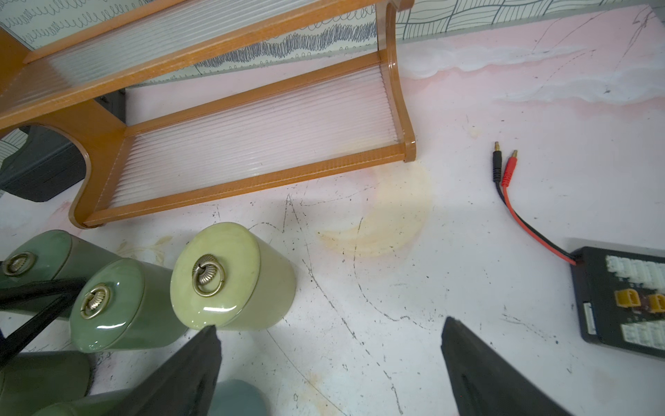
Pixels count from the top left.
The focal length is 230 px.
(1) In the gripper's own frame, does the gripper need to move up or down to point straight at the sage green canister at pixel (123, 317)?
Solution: You'd move down.
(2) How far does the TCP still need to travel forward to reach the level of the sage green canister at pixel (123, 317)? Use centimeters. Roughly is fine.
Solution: 7 centimeters.
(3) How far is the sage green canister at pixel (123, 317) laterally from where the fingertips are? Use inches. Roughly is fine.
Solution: Probably 7 inches to the left.
